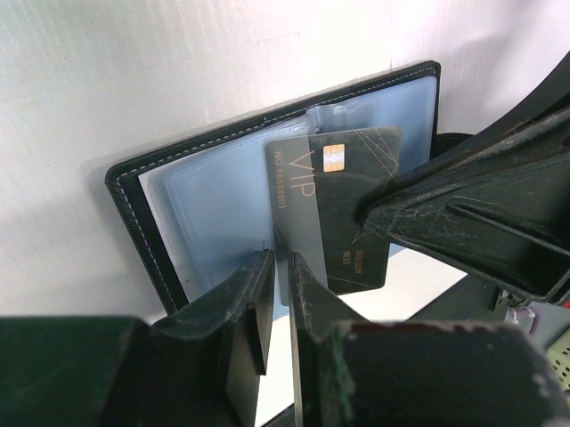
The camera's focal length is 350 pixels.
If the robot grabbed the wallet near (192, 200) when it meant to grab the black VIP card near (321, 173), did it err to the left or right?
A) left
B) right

A

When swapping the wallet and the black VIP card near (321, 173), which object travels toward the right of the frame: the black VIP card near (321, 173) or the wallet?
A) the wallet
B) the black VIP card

A

